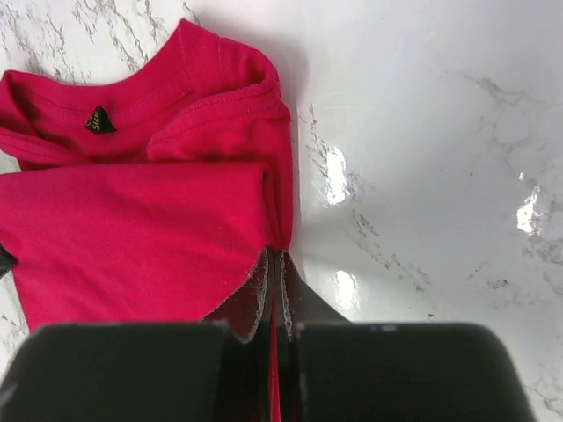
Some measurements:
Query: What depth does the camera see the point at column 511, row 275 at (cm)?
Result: 11.5 cm.
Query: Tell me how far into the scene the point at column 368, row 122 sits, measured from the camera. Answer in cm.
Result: 12.3 cm.
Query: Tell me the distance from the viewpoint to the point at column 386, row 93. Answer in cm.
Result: 11.7 cm.
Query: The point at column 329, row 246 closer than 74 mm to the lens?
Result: No.
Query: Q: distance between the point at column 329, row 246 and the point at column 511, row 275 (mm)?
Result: 66 mm.
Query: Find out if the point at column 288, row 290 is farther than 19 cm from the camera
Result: No.
